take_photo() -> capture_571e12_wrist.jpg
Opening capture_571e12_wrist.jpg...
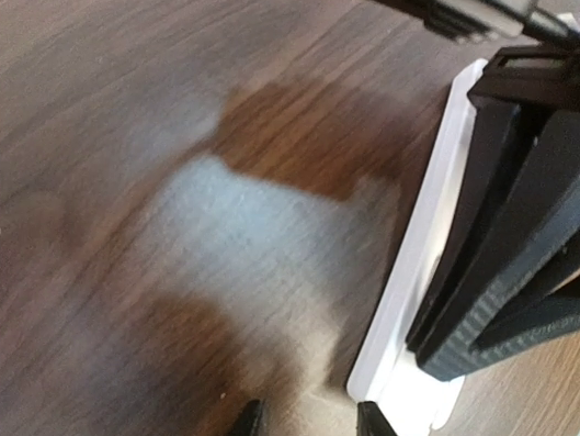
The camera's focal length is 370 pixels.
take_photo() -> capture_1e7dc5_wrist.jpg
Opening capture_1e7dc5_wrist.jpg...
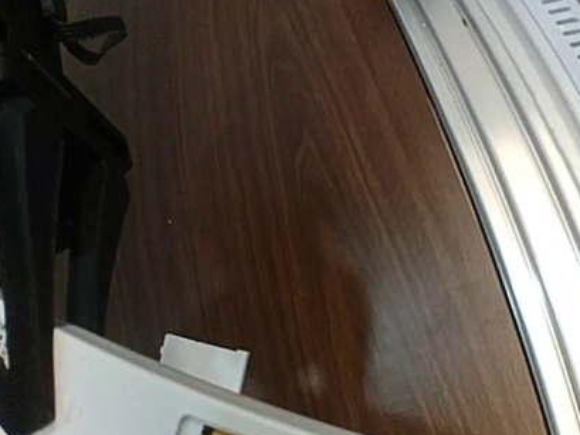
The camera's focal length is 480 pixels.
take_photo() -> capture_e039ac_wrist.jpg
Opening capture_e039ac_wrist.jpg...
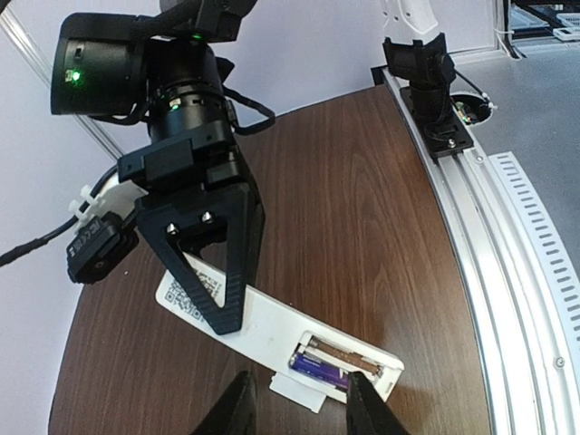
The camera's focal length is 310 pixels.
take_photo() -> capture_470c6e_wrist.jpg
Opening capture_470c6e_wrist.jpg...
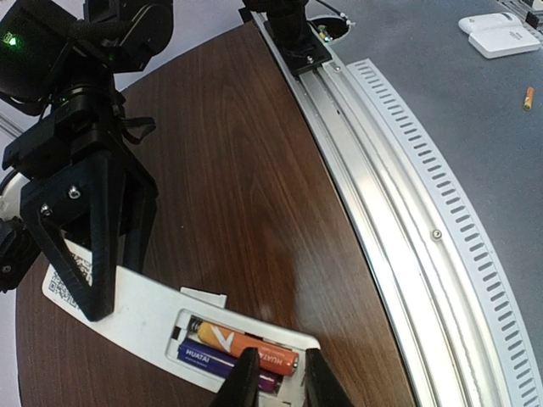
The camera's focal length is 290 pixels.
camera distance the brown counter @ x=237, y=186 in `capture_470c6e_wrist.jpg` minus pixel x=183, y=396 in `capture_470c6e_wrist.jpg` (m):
0.085
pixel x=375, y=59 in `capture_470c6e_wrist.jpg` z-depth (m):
0.372
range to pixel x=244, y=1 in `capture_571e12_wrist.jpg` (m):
0.140
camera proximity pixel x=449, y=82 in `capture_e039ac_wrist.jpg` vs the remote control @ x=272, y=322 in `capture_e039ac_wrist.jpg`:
remote control @ x=272, y=322 in `capture_e039ac_wrist.jpg`
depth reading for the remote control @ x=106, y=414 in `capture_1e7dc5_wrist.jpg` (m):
0.101
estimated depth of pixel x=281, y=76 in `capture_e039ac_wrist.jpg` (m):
0.594
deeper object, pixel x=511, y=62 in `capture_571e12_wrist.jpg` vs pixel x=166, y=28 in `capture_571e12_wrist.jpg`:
pixel x=166, y=28 in `capture_571e12_wrist.jpg`
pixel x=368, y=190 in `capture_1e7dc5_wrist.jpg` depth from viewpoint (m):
0.287
